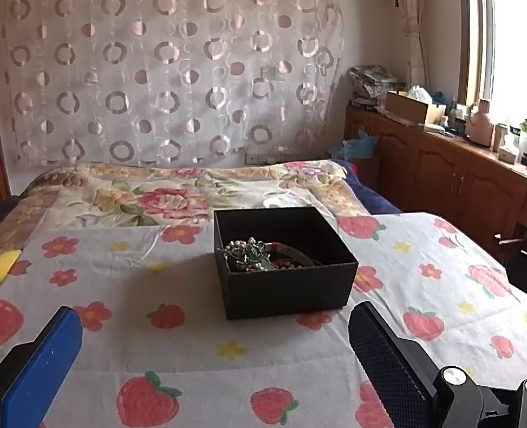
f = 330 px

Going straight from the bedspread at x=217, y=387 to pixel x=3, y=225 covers 98.1 cm.
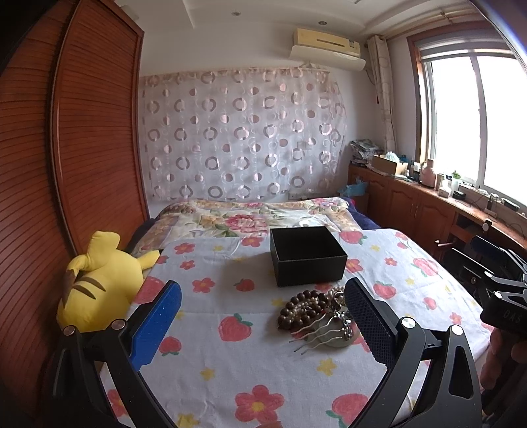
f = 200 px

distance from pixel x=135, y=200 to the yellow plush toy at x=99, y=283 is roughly 79.4 cm
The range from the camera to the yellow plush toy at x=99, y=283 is 44.6 cm.
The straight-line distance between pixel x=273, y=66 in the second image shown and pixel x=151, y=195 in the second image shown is 201.4 cm.
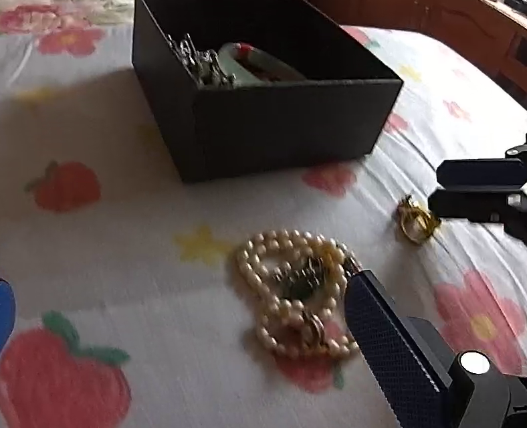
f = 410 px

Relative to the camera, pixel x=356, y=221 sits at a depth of 21.7 cm.
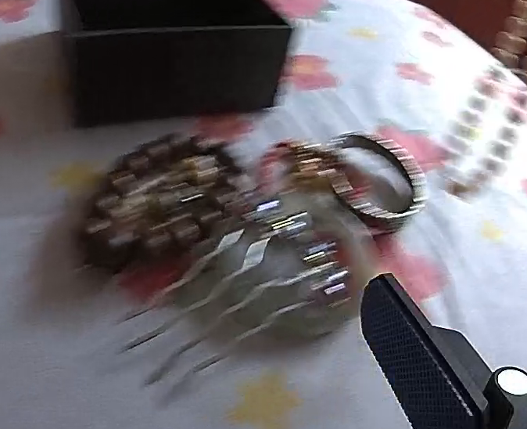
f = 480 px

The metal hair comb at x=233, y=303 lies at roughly 19.5 cm from the camera.
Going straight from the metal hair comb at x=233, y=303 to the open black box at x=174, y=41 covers 13.2 cm.
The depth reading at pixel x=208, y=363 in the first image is 25.8 cm.
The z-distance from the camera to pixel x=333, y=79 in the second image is 180.5 cm.
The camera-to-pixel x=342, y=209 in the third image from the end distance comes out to 138.9 cm.
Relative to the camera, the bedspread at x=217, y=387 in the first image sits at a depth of 23.6 cm.
